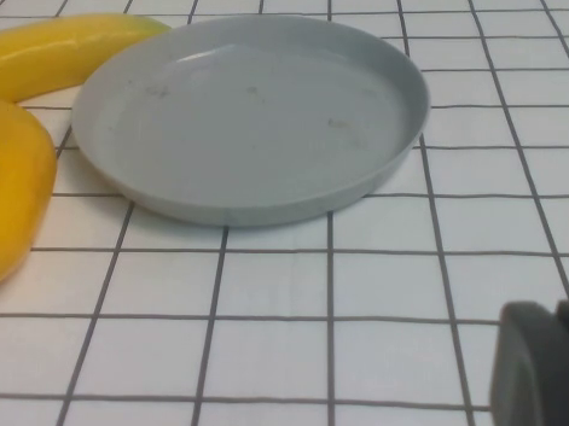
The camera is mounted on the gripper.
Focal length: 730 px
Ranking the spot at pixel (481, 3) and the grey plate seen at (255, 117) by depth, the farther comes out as the spot at pixel (481, 3).
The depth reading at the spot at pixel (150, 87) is 0.44m.
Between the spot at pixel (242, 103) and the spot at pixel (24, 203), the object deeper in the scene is the spot at pixel (242, 103).
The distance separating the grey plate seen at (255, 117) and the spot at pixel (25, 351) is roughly 0.18m.
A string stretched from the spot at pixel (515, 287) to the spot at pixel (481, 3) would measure 0.28m.
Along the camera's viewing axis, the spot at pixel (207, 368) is 0.28m out.
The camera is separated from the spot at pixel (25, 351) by 0.29m.
